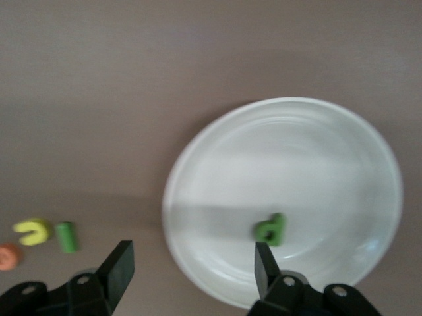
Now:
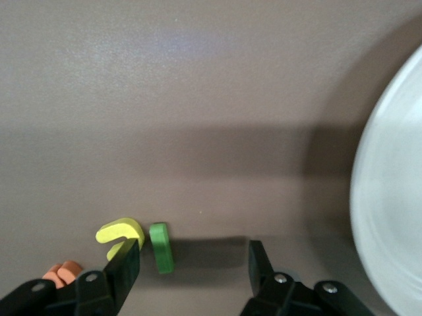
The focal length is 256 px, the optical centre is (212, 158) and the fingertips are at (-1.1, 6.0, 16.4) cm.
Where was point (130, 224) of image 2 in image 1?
[40, 223]
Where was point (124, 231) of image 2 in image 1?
[36, 226]
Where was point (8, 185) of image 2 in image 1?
out of view
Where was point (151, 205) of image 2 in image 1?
[57, 210]
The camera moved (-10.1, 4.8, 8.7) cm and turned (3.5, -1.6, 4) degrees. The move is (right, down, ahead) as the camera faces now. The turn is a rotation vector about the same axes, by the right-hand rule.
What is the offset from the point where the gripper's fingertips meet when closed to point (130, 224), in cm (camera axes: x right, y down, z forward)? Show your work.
Match in image 1: (40, 223)
Lens distortion: small
Corrected for the turn = (40, 223) rotated by (-3.5, 1.6, -4) degrees = (53, 250)
Parallax in x = 53 - 130 = -77 px
Pixels from centre = 53 - 212 = -159 px
Depth = (focal length * move right - pixels from centre * move ahead) / parallax = (256 * (-10.1) - (-159) * 8.7) / (-77) = (-2585.6 - (-1383.3)) / (-77) = -1202.3 / (-77) = 15.6 cm
Right of the camera = (x - centre x) * depth / focal length = (130 - 212) * 15.6 / 256 = -5.0 cm
Down from the camera = (y - centre y) * depth / focal length = (224 - 158) * 15.6 / 256 = 4.0 cm
Offset = (right, down, depth) - fingertips = (-5.0, 4.0, 15.6) - (-1.1, 6.0, 16.4) = (-3.9, -2.0, -0.8) cm
Is that point where the fingertips would close? no
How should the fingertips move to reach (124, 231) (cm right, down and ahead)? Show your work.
Match in image 1: (36, 226)
Lens distortion: small
Corrected for the turn = (36, 226) rotated by (-3.5, 1.6, -4) degrees = (49, 254)
Parallax in x = 49 - 124 = -75 px
Pixels from centre = 49 - 212 = -163 px
Depth = (focal length * move right - pixels from centre * move ahead) / parallax = (256 * (-10.1) - (-163) * 8.7) / (-75) = (-2585.6 - (-1418.1)) / (-75) = -1167.5 / (-75) = 15.6 cm
Right of the camera = (x - centre x) * depth / focal length = (124 - 212) * 15.6 / 256 = -5.4 cm
Down from the camera = (y - centre y) * depth / focal length = (231 - 158) * 15.6 / 256 = 4.4 cm
Offset = (right, down, depth) - fingertips = (-5.4, 4.4, 15.6) - (-1.1, 6.0, 16.4) = (-4.3, -1.6, -0.8) cm
Is that point where the fingertips would close? maybe
